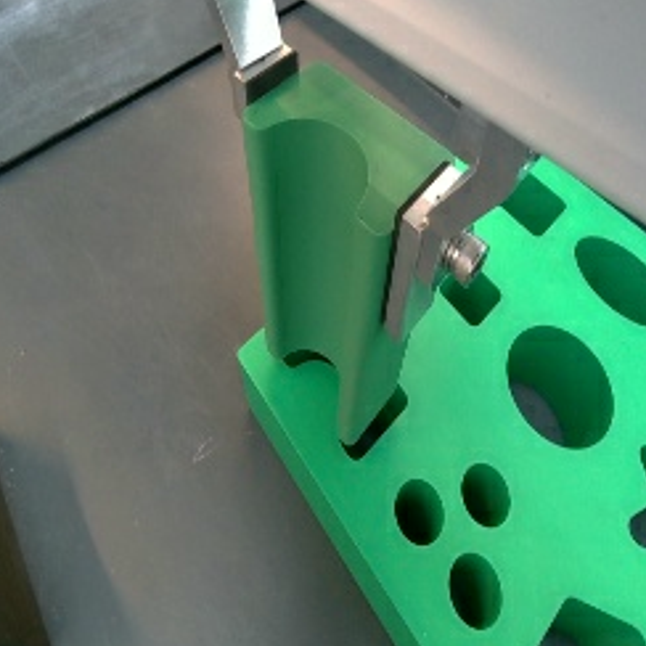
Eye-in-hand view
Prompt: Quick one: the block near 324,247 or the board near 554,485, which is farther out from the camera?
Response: The board

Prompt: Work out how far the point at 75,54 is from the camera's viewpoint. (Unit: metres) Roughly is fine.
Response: 0.36 metres

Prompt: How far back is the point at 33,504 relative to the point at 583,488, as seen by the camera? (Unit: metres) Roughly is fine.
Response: 0.04 metres

